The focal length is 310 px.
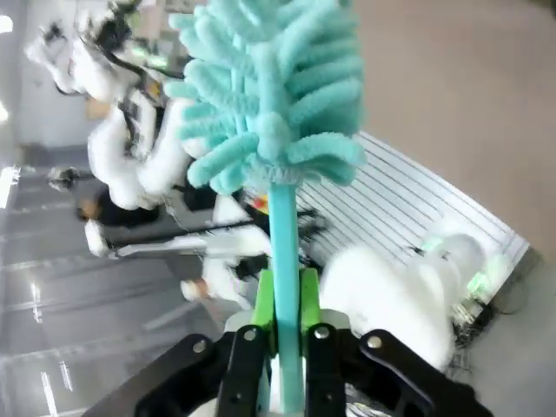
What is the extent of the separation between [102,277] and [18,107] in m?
3.976

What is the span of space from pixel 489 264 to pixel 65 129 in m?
6.731

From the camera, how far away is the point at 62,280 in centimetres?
315.4

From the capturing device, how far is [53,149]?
5037mm

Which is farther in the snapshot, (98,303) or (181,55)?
(98,303)

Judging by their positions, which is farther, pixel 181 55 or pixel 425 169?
pixel 181 55

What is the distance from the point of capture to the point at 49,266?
10.439ft

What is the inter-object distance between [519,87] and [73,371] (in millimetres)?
3710

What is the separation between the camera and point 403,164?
77.0cm

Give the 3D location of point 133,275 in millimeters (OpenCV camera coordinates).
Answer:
(-1835, 767, 3661)

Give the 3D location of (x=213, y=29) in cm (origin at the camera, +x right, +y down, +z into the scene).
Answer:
(-2.3, -6.6, 9.7)

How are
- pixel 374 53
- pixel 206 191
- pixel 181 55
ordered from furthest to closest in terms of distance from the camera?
pixel 206 191, pixel 181 55, pixel 374 53

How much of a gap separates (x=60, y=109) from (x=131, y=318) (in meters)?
4.384

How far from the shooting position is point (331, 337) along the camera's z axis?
0.098 meters

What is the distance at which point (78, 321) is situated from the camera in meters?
2.884

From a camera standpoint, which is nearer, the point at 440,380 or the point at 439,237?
the point at 440,380

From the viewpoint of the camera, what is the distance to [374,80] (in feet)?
2.134

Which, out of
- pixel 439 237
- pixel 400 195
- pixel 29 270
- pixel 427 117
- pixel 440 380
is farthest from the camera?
pixel 29 270

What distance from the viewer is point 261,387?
0.272 ft

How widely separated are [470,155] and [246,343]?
57.5 centimetres

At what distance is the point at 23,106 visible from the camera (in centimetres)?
429.6

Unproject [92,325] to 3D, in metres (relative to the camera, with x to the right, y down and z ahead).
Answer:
(-2.066, 1.225, 2.939)

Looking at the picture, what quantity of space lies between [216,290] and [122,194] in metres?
0.688
